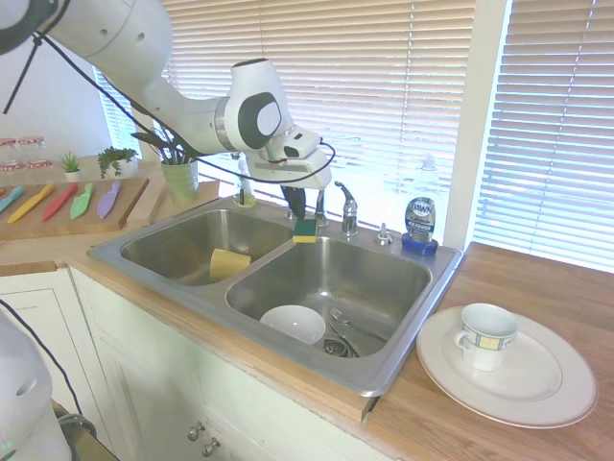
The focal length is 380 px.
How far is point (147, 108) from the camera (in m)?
0.570
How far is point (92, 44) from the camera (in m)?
0.395
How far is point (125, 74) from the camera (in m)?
0.444
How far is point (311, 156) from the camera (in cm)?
71.0
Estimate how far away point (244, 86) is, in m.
0.617
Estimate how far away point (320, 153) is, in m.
0.721
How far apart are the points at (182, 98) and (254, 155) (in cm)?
19.7
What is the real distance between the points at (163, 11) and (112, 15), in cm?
6.9
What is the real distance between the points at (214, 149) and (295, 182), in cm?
18.7
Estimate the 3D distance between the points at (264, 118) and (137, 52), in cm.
23.1
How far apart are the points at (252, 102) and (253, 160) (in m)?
0.209
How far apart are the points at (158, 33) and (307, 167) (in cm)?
35.2
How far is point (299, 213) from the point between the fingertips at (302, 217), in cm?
2.4
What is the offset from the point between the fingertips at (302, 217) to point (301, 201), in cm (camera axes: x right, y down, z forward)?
-0.2, -3.4, -3.9
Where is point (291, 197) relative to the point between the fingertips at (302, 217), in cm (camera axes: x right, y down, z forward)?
-2.5, -4.2, -4.1
